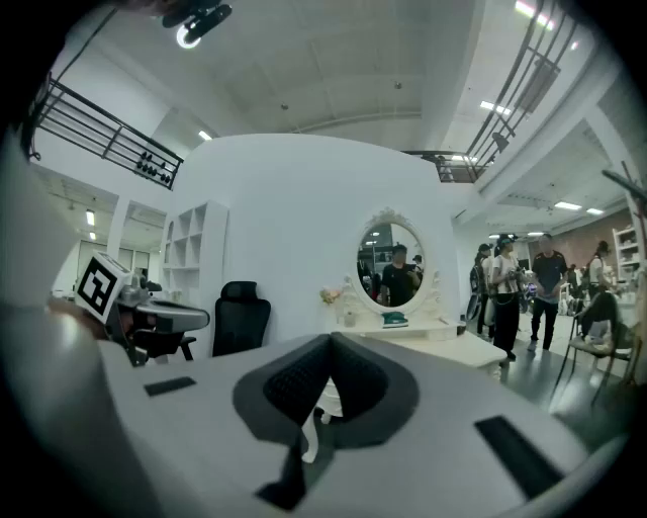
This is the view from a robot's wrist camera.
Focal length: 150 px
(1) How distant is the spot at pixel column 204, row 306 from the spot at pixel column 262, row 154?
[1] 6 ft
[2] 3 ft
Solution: [1] 6 ft
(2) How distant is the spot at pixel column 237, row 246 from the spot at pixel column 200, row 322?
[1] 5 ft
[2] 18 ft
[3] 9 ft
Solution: [1] 5 ft
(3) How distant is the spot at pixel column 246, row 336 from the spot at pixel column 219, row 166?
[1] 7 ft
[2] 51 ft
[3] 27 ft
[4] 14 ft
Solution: [1] 7 ft
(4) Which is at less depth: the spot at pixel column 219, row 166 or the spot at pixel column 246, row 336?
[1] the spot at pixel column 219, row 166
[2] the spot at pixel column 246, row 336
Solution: [2] the spot at pixel column 246, row 336
